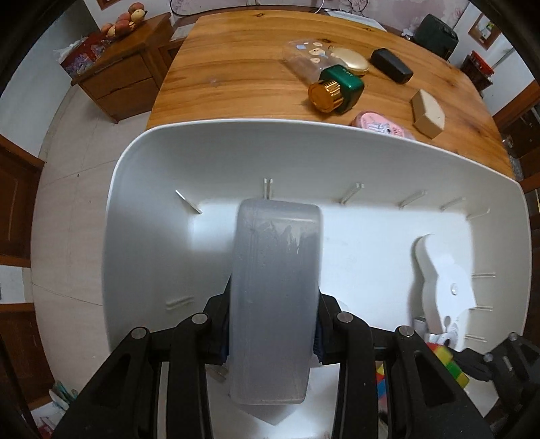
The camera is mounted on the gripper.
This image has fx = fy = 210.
How far apart, point to point, are the spot at pixel (361, 271) and the spot at pixel (431, 171)? Report lengths in inches.
Looks like 3.4 inches.

How far from the camera would you say the spot at pixel (371, 95) is? Report lengths in inches.
Its depth is about 6.9 inches.

In this image, which is closer: the spot at pixel (361, 271) or the spot at pixel (276, 124)?
Pretty sure it's the spot at pixel (276, 124).

Is the distance from the camera to the spot at pixel (343, 233) smaller than the distance from the camera to the spot at pixel (219, 316)? (yes/no)
no

I'd like the distance from the camera to the spot at pixel (133, 204). Report lengths in inches.
Roughly 3.1 inches.

What's the depth to the spot at pixel (431, 171)? Report lengths in inches.
Somewhere near 3.7 inches.

